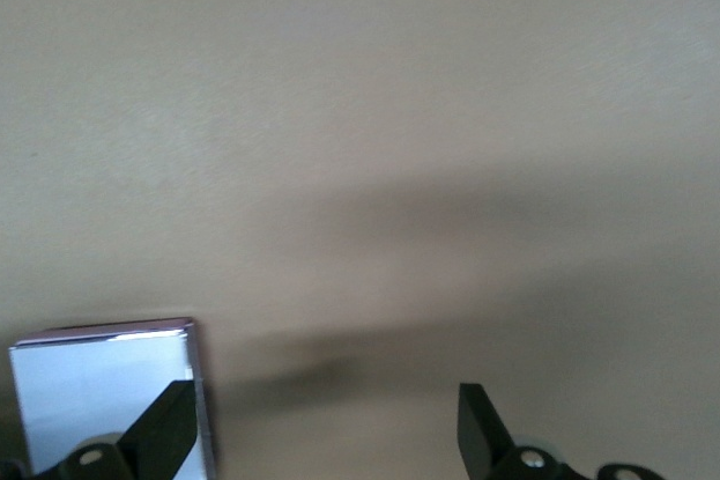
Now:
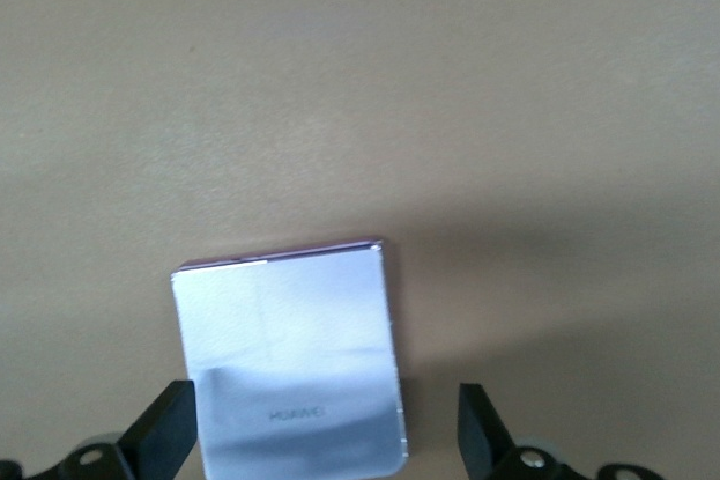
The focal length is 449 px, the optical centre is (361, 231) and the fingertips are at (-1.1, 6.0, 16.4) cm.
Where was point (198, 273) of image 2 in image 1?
[32, 349]
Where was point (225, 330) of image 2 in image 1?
[56, 394]
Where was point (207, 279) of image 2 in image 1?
[40, 354]
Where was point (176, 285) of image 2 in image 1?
[14, 357]
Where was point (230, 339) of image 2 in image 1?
[60, 401]
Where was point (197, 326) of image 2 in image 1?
[32, 391]
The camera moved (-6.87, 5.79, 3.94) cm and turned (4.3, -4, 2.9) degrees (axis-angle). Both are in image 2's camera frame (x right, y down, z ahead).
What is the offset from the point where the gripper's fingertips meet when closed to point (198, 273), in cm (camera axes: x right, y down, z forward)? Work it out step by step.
Same point in image 1: (32, 349)
Lens distortion: small
Without the rotation = (32, 349) rotated by (-4.3, 4, -2.9) degrees = (78, 395)
Parallax in y = 395 - 273 = 122 px
Pixels from centre = 395 - 231 = 164 px
Depth = (focal length * move down - pixels from centre * move ahead) / parallax = (449 * 5.79 - 164 * 3.94) / 122 = (2599.71 - 646.16) / 122 = 1953.55 / 122 = 16.0 cm
Right of the camera = (x - centre x) * depth / focal length = (198 - 361) * 16.0 / 449 = -5.8 cm
Down from the camera = (y - centre y) * depth / focal length = (273 - 231) * 16.0 / 449 = 1.5 cm
From the fingertips = (right, down, depth) - fingertips = (-5.8, 1.5, 16.0) - (-1.1, 6.0, 16.4) = (-4.7, -4.5, -0.4) cm
If I closed now, would that point be between the fingertips? no
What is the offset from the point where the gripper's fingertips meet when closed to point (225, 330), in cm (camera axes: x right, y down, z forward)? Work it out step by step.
Same point in image 1: (56, 394)
Lens distortion: small
Without the rotation = (56, 394) rotated by (-4.3, 4, -2.9) degrees = (100, 440)
Parallax in x = 100 - 225 = -125 px
Pixels from centre = 100 - 361 = -261 px
Depth = (focal length * move right - pixels from centre * move ahead) / parallax = (449 * (-6.87) - (-261) * 3.94) / (-125) = (-3084.63 - (-1028.34)) / (-125) = -2056.29 / (-125) = 16.5 cm
Right of the camera = (x - centre x) * depth / focal length = (225 - 361) * 16.5 / 449 = -5.0 cm
Down from the camera = (y - centre y) * depth / focal length = (330 - 231) * 16.5 / 449 = 3.6 cm
From the fingertips = (right, down, depth) - fingertips = (-5.0, 3.6, 16.5) - (-1.1, 6.0, 16.4) = (-3.9, -2.4, 0.1) cm
If I closed now, would that point be between the fingertips? no
